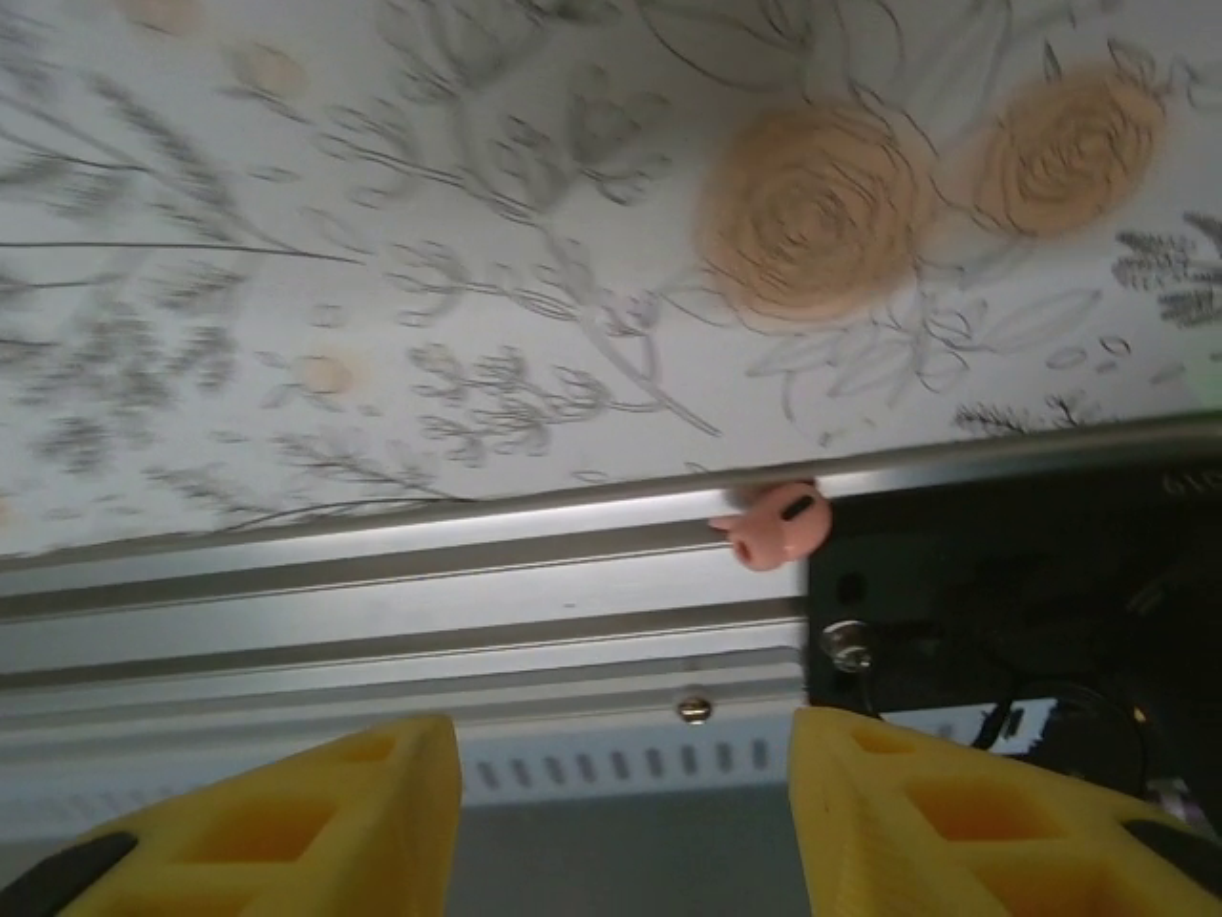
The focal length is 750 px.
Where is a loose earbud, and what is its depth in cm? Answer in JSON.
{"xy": [770, 524], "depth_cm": 15.6}
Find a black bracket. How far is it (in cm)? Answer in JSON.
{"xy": [1011, 633], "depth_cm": 18.4}
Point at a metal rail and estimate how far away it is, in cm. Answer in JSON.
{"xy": [380, 612], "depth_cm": 19.1}
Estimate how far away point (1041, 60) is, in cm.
11.1
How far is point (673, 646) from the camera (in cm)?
19.9
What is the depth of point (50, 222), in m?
0.128
